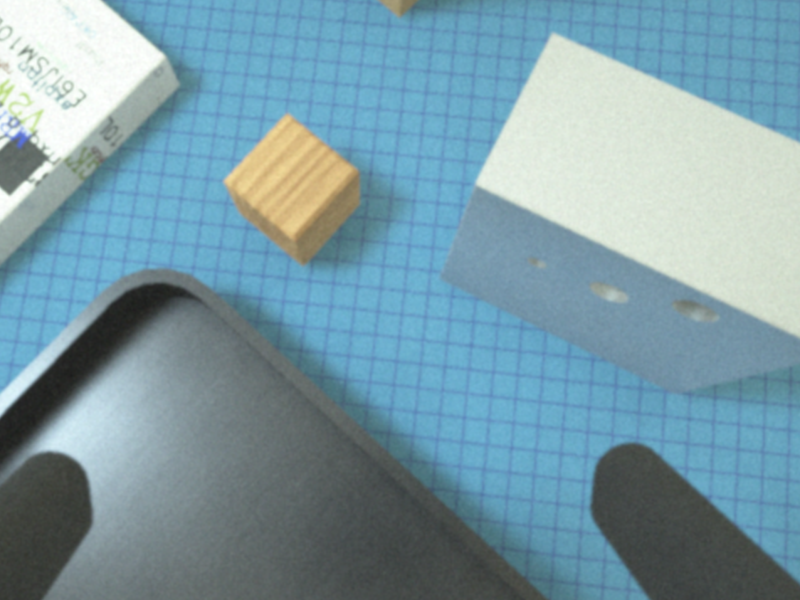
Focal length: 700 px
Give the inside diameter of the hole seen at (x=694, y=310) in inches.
0.5 inches
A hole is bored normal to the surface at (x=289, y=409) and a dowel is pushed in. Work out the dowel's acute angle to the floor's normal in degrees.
0°
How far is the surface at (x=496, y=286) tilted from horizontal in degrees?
90°
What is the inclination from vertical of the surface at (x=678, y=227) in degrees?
90°
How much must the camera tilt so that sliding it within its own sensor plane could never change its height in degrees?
14°
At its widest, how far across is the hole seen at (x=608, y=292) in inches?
0.4 inches
